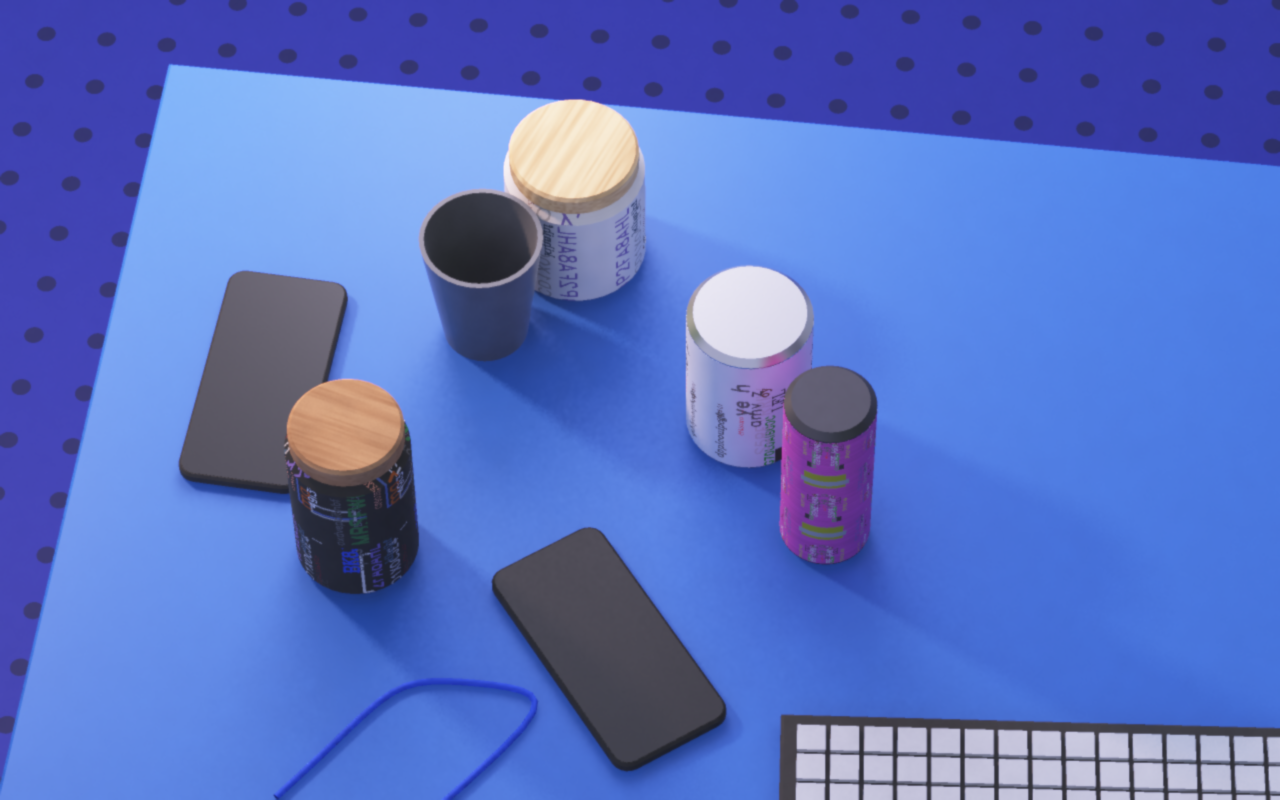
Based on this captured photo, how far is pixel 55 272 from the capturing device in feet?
11.936

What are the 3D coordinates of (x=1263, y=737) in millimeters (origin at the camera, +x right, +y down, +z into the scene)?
(353, 191, 2584)

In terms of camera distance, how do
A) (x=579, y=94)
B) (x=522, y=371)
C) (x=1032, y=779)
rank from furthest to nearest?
(x=579, y=94) → (x=522, y=371) → (x=1032, y=779)

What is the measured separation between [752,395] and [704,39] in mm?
1167

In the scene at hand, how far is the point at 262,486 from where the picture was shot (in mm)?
2696

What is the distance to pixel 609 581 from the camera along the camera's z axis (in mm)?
2654

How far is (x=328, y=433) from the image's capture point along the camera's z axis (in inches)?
101.24

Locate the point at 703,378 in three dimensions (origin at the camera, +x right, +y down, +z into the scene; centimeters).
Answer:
(3.7, -1.2, 264.9)

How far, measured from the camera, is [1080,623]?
2645 mm

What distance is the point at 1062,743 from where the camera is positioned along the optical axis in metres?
2.583

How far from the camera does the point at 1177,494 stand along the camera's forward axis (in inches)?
106.15

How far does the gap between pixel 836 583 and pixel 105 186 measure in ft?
3.922

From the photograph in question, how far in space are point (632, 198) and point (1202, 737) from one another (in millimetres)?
470

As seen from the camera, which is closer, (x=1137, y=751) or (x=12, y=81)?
(x=1137, y=751)

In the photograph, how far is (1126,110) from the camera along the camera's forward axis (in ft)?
12.222

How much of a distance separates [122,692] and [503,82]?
1217mm

